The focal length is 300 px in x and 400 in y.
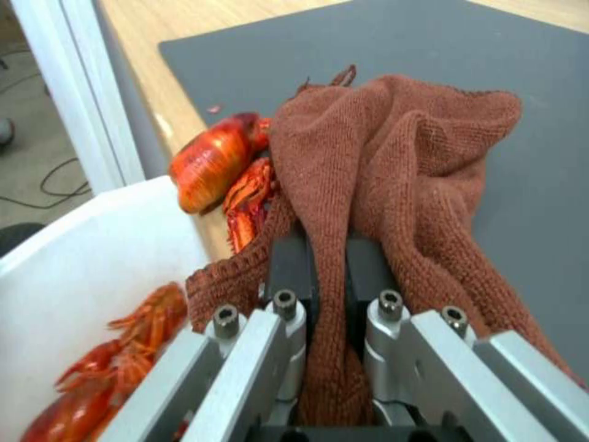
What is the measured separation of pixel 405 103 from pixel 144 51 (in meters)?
0.261

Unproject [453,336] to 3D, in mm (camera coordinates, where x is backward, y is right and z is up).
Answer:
(-73, 39, -21)

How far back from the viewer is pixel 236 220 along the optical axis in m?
0.154

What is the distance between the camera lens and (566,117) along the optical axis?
208 millimetres

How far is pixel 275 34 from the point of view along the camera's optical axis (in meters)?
0.320

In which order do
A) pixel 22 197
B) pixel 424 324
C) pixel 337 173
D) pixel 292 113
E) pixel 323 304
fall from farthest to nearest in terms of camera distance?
pixel 22 197 > pixel 292 113 > pixel 337 173 > pixel 323 304 > pixel 424 324

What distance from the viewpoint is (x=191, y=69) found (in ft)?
0.881

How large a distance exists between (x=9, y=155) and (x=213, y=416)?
6.859 ft

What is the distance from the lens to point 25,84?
2.067 m

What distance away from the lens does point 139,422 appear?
62 millimetres

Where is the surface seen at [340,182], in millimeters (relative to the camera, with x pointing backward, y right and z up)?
(-127, 19, 13)

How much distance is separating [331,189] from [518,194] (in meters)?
0.110

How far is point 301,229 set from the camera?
0.126 meters

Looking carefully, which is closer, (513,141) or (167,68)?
(513,141)

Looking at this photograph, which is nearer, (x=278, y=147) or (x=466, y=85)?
(x=278, y=147)

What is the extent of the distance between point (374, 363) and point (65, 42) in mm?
868

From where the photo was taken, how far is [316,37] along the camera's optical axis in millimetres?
313

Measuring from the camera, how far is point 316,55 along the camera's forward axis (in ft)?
0.932

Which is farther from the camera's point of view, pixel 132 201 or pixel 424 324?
pixel 132 201

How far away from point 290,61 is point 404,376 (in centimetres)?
24.2

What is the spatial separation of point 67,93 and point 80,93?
107 mm

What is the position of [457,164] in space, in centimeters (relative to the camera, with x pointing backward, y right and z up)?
(-14.9, 8.1, 2.2)

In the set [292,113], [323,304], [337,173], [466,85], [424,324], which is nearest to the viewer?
[424,324]
